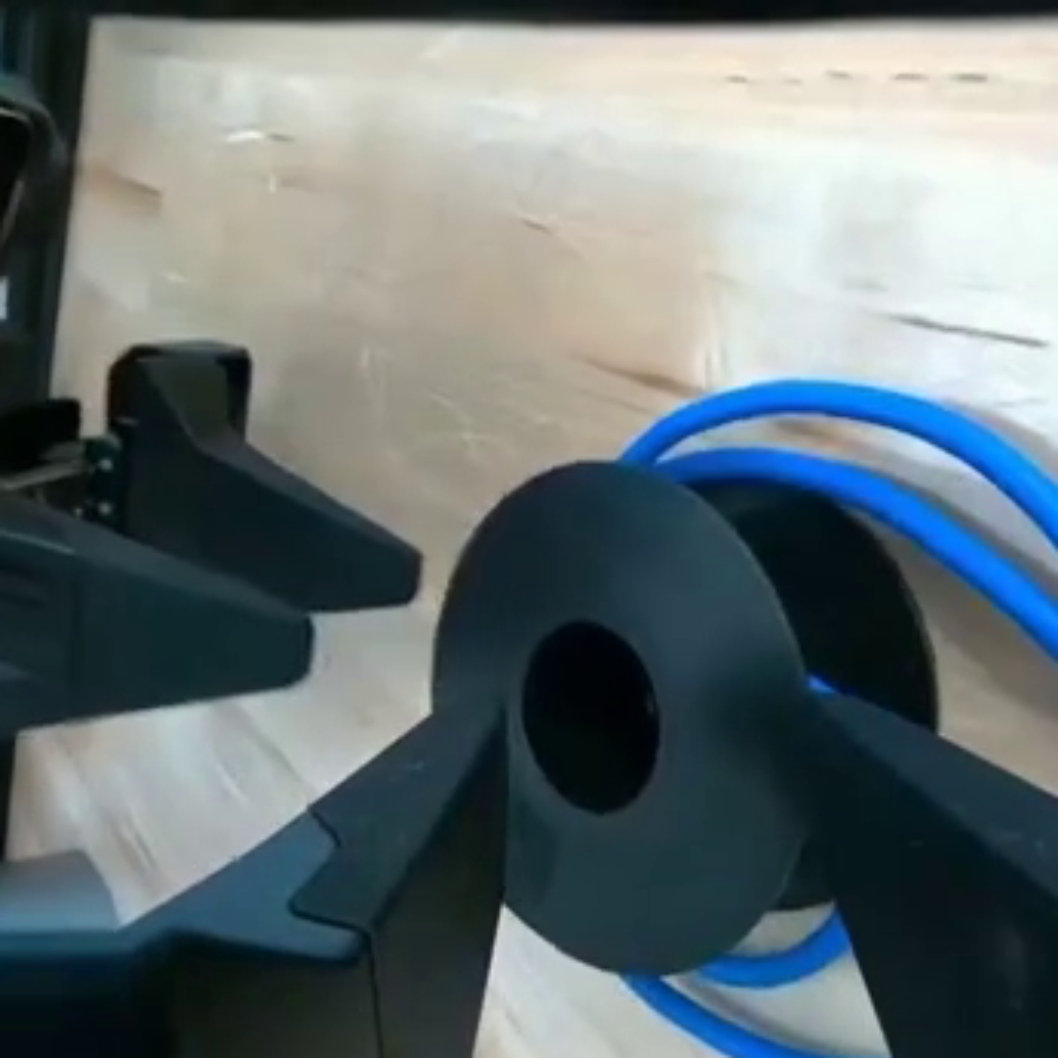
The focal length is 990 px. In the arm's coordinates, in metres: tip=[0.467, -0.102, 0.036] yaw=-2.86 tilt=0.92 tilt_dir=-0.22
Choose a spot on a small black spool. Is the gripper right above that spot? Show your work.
Small black spool: at (621, 630)
Spot straight below the gripper: (735, 713)
Offset right in the image ~ -0.017 m
Offset up in the image ~ 0.009 m
Image right, in the arm's axes = (cos(yaw), sin(yaw)) = (cos(-2.86), sin(-2.86)) = (-0.961, -0.278)
Image up, in the arm's axes = (-sin(yaw), cos(yaw)) = (0.278, -0.961)
Move = offset right * image right + offset up * image up = -0.017 * (-0.961, -0.278) + 0.009 * (0.278, -0.961) = (0.019, -0.004) m
Goal = tip + move = (0.467, -0.102) + (0.019, -0.004) = (0.486, -0.106) m
Distance to move = sqrt(0.019**2 + (-0.004)**2) = 0.019 m
Lined up (within 0.02 m)? 0.019 < 0.02, so yes
